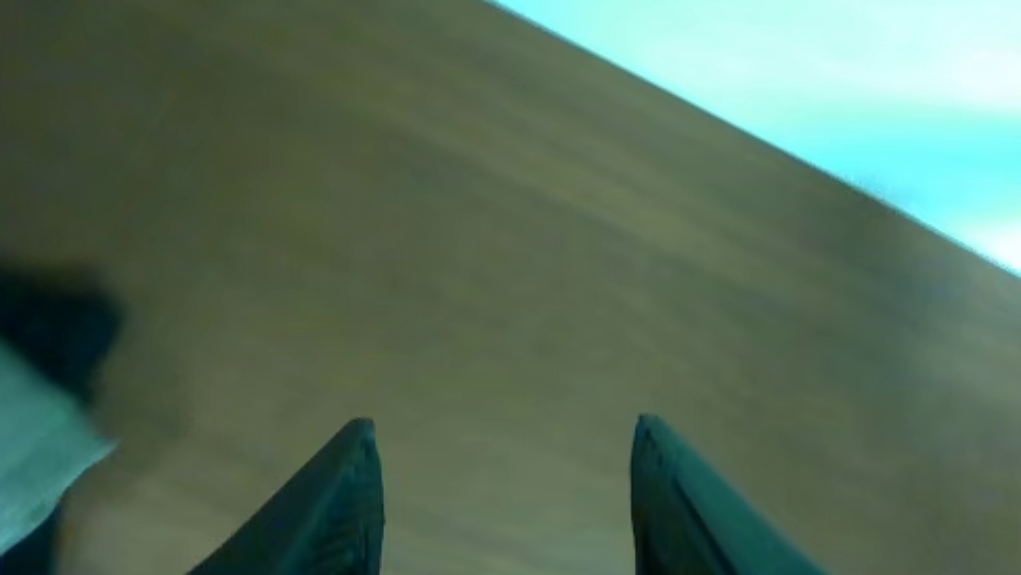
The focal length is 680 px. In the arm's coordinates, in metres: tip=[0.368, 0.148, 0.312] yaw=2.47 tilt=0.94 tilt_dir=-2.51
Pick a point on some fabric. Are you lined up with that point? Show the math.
Fabric: pixel (17, 443)
Spot straight below the gripper: (299, 507)
Offset right in the image ≈ -0.133 m
Offset up in the image ≈ 0.023 m
Image right, in the arm's axes = (cos(yaw), sin(yaw)) = (cos(2.47), sin(2.47)) = (-0.783, 0.622)
Image up, in the arm's axes = (-sin(yaw), cos(yaw)) = (-0.622, -0.783)
Move = offset right × image right + offset up × image up = -0.133 × (-0.783, 0.622) + 0.023 × (-0.622, -0.783) = (0.090, -0.101) m
Target = tip + move = (0.368, 0.148) + (0.090, -0.101) = (0.458, 0.047) m
Distance to move = √(0.090² + (-0.101)²) = 0.135 m
Lined up (within 0.02 m)? 0.135 ≥ 0.02, so no
